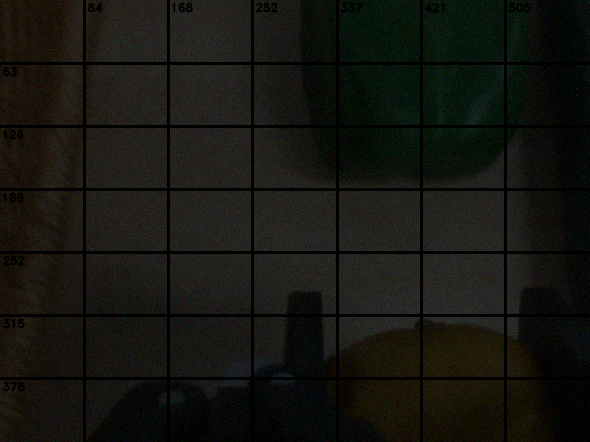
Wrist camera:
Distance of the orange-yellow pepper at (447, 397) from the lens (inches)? Approximately 6.5 inches.
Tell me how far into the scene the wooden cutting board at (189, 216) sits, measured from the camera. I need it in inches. Approximately 12.7 inches.
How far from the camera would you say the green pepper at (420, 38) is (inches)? Approximately 11.2 inches.
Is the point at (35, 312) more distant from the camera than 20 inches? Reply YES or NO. NO.
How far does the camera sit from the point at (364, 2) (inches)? Approximately 11.4 inches.
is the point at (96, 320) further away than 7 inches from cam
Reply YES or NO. YES.
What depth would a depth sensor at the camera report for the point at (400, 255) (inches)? Approximately 12.7 inches.
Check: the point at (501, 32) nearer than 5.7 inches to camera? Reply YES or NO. NO.
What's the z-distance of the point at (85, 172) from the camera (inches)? Approximately 12.7 inches.
